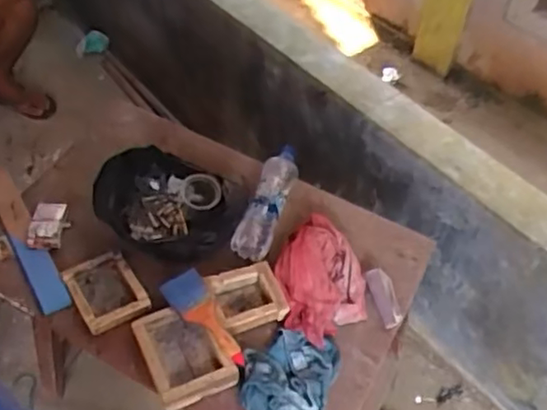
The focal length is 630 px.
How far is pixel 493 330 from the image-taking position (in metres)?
1.356

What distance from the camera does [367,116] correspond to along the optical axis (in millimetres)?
1311

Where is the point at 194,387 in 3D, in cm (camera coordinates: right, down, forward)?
(-11.6, 26.7, 92.0)

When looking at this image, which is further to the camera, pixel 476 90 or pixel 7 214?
pixel 476 90

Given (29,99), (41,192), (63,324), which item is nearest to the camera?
(63,324)

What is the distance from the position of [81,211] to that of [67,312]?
224 millimetres

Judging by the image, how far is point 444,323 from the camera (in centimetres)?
150.1

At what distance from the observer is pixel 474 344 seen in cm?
144.5

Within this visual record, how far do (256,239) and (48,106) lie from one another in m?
1.130

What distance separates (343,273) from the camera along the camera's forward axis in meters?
1.042

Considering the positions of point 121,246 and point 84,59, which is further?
point 84,59

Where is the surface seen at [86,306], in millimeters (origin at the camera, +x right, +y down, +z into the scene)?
(-297, 162, 999)

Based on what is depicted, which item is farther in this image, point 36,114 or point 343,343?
point 36,114

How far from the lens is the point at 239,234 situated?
1080 millimetres

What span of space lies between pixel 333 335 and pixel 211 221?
273 millimetres

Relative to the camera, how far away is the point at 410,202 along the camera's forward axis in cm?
131.6

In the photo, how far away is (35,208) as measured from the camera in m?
1.120

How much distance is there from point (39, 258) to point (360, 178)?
72.9cm

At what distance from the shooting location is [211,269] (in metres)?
1.084

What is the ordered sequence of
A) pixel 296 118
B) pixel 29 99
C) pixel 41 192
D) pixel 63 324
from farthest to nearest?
pixel 29 99 → pixel 296 118 → pixel 41 192 → pixel 63 324

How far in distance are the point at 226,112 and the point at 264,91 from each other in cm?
24.1

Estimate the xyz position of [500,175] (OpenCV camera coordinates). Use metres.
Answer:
(0.433, -0.056, 1.206)
